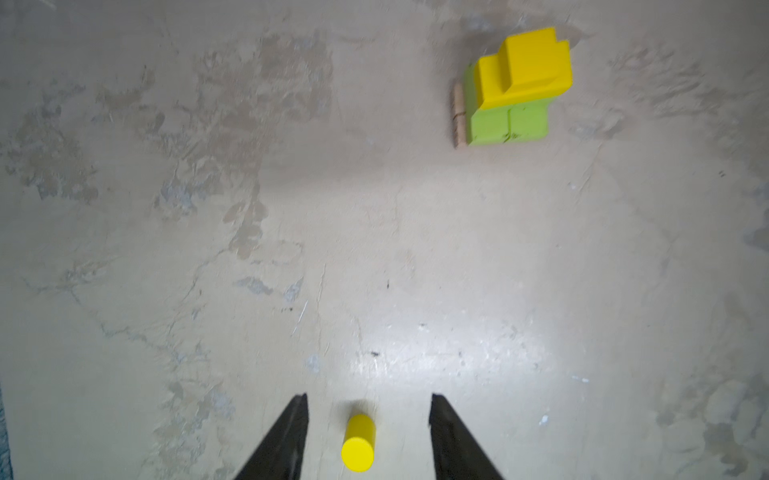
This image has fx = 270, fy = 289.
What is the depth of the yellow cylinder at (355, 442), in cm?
25.2
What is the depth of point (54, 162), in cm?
29.4
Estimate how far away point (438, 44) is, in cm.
25.1
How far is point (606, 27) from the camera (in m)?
0.237
